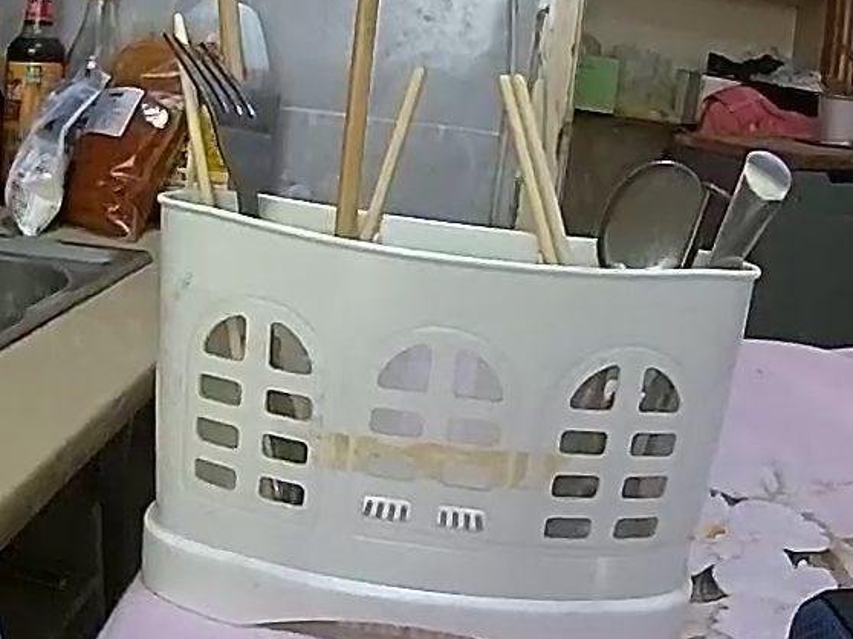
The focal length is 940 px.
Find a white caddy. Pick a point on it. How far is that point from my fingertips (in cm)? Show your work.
Where the fingertips would meet: pixel (382, 571), depth ≈ 13.1 cm
White caddy: pixel (448, 434), depth ≈ 26.3 cm
Ahead = object depth − fingertip depth = 26.3 − 13.1 = 13.2 cm
Right of the fingertips ≈ 1.8 cm
Down from the fingertips ≈ -0.4 cm
Total distance = √(ahead² + right² + down²) = √(13.2² + 1.8² + (-0.4)²) = 13.3 cm
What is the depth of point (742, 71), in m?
2.045
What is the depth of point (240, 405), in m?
0.275
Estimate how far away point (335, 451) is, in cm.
26.9
